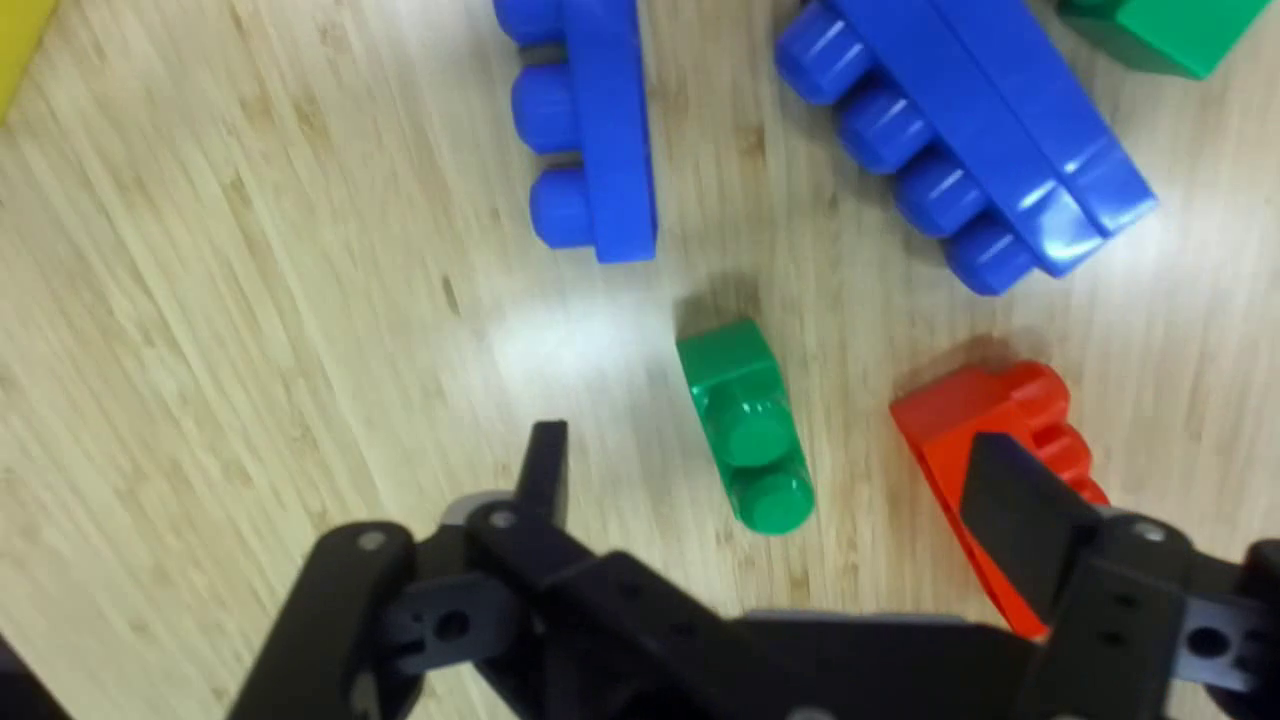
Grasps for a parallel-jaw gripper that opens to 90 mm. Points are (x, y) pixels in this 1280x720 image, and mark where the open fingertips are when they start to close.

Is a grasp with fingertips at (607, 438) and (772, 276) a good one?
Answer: No

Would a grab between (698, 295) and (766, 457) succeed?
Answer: No

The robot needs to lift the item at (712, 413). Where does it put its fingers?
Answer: [[679, 444], [816, 403]]

